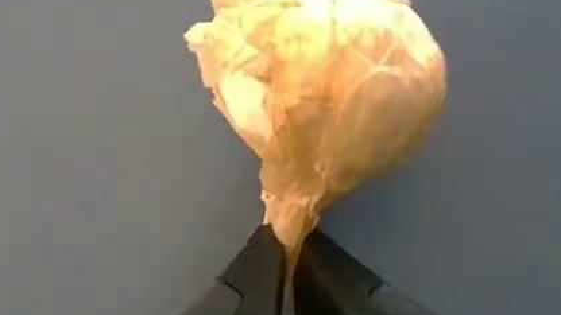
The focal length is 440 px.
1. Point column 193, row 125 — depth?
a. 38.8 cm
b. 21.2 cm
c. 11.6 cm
c. 11.6 cm
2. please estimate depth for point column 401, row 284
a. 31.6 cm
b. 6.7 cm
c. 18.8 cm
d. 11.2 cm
d. 11.2 cm
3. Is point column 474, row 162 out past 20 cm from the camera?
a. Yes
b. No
b. No
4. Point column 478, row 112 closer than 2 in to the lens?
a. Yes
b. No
b. No
